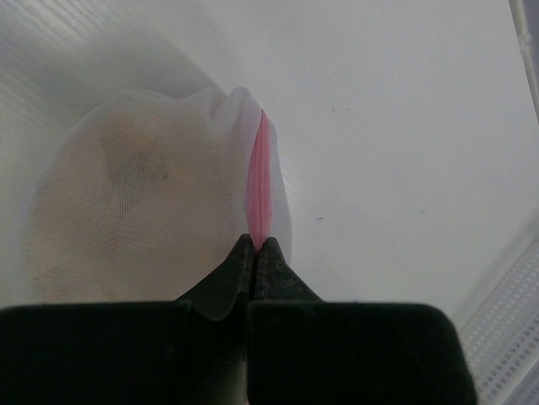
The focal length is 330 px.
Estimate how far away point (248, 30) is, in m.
0.224
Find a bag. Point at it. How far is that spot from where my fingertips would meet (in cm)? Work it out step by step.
Where the fingertips would meet: pixel (258, 243), depth ≈ 14.9 cm
Bag: pixel (150, 191), depth ≈ 22.6 cm
Forward = object depth - fingertip depth = 22.6 - 14.9 = 7.7 cm
Right of the fingertips ≈ -7.8 cm
Down from the fingertips ≈ -2.7 cm
Distance = √(forward² + right² + down²) = √(7.7² + (-7.8)² + (-2.7)²) = 11.3 cm
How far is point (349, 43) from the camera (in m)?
0.261
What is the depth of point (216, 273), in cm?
9.9
